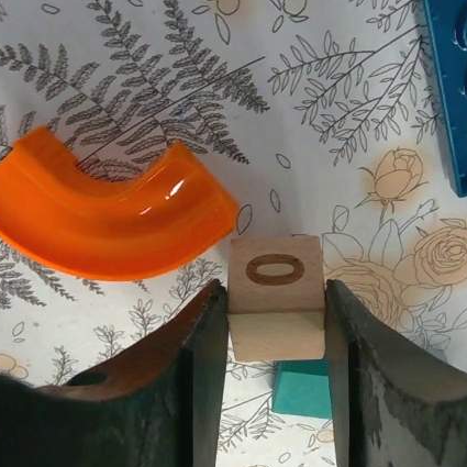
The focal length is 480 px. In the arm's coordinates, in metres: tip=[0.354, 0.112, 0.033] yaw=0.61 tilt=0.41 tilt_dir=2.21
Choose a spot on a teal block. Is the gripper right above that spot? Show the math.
Teal block: pixel (302, 380)
Going straight down, the gripper lands at: (276, 290)
Error right in the image ≈ 0.010 m
Error up in the image ≈ -0.058 m
Image right, in the arm's axes = (cos(yaw), sin(yaw)) = (cos(0.61), sin(0.61)) = (0.820, 0.573)
Image up, in the arm's axes = (-sin(yaw), cos(yaw)) = (-0.573, 0.820)
Move = error right · image right + error up · image up = 0.010 · (0.820, 0.573) + (-0.058) · (-0.573, 0.820) = (0.041, -0.042) m
Target = tip + move = (0.354, 0.112) + (0.041, -0.042) = (0.395, 0.070) m
Distance to move = √(0.041² + (-0.042)²) = 0.059 m
Lined up (within 0.02 m)? 0.059 ≥ 0.02, so no
